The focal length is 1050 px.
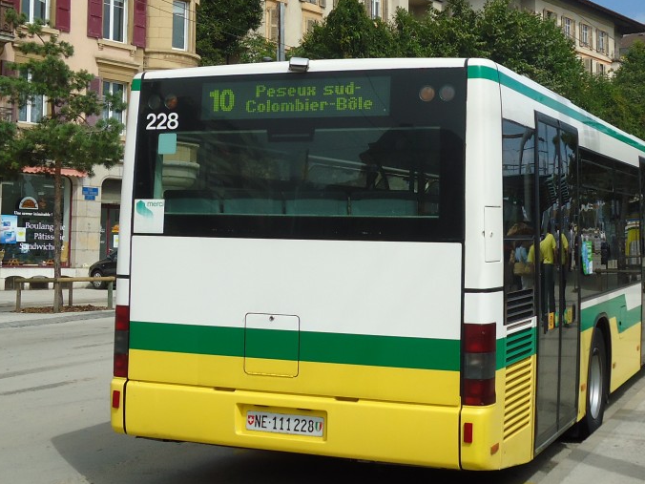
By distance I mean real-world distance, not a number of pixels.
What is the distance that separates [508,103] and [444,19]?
38418mm

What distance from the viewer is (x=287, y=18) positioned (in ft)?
169

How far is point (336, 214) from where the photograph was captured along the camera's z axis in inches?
250

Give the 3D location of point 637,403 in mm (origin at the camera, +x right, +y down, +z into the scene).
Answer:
(3222, 1649, 10684)

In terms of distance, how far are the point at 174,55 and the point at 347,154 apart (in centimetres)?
3427

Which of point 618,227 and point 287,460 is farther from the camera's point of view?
point 618,227

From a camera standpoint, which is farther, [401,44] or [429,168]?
[401,44]

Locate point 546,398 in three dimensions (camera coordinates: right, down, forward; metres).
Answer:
(1.52, 1.06, 7.13)

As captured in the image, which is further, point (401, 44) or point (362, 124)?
point (401, 44)

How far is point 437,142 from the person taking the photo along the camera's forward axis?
20.0ft

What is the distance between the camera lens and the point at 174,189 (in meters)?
6.88

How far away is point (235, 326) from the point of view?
21.6 feet

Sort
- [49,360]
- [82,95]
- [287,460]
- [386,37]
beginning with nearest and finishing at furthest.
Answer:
[287,460] → [49,360] → [82,95] → [386,37]

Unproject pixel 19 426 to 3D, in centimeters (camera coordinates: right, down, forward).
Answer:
(-263, 159, 947)

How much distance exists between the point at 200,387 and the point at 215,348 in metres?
0.25

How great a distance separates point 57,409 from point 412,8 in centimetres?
5420

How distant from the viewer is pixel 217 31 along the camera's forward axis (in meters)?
44.1

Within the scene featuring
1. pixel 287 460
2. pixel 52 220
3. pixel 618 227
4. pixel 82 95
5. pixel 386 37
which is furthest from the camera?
pixel 386 37

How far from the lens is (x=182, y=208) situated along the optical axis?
22.5 feet

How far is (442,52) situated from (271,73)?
123 ft

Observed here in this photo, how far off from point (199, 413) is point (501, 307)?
1977mm

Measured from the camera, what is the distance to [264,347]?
21.3 feet

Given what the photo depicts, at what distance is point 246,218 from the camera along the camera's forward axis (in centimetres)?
662
